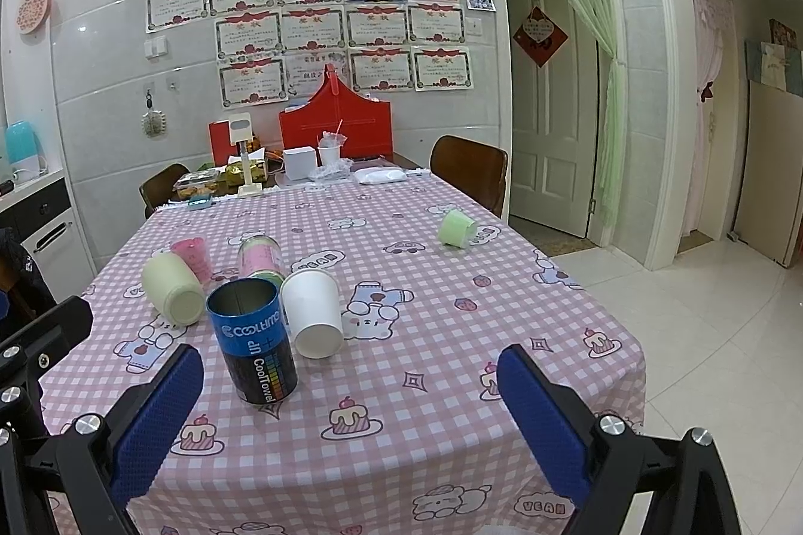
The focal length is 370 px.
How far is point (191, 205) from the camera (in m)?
0.97
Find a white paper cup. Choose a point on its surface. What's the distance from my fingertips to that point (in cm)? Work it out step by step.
Where the fingertips would meet: pixel (351, 346), depth ≈ 12.9 cm
White paper cup: pixel (314, 312), depth ≈ 38.4 cm
Ahead = object depth - fingertip depth = 38.4 - 12.9 = 25.5 cm
Right of the fingertips ≈ -3.7 cm
Down from the fingertips ≈ 3.5 cm
Straight-line distance = √(ahead² + right² + down²) = √(25.5² + (-3.7)² + 3.5²) = 26.0 cm
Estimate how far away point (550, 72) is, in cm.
199.3
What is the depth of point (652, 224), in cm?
167.4
